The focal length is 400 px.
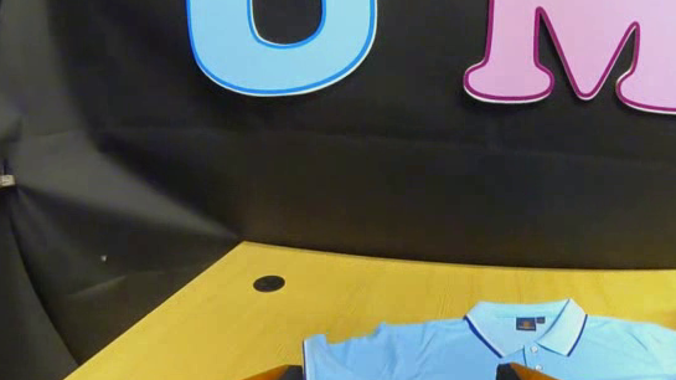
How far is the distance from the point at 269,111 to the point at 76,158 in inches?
16.46

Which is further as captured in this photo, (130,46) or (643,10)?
(130,46)

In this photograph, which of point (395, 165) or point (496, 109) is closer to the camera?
point (496, 109)

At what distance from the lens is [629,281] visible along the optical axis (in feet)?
1.678

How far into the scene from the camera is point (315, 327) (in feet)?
1.668

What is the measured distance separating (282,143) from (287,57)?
14.9 cm

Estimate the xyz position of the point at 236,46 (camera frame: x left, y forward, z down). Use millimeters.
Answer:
(153, 528, -232)

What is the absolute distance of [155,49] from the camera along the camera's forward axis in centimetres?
57.0

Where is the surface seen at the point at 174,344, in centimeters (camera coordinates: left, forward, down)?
(23.1, 47.2, 23.3)

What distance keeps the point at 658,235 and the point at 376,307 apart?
47.5cm

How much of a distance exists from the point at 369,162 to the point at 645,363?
1.613 ft

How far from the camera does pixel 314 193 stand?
0.634 metres

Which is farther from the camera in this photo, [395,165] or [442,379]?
[395,165]

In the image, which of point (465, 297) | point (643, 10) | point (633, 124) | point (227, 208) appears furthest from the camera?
point (227, 208)

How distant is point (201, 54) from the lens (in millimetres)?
549

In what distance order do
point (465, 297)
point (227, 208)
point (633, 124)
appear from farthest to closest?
point (227, 208) > point (465, 297) > point (633, 124)

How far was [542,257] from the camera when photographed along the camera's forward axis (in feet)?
1.869

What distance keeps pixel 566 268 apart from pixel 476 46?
0.434m

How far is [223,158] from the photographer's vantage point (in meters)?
0.640

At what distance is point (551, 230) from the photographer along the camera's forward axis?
54.3 cm

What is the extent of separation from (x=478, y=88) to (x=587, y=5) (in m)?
0.193

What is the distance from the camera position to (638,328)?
1.268ft

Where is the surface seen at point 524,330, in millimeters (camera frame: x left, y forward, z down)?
(-235, 443, 210)
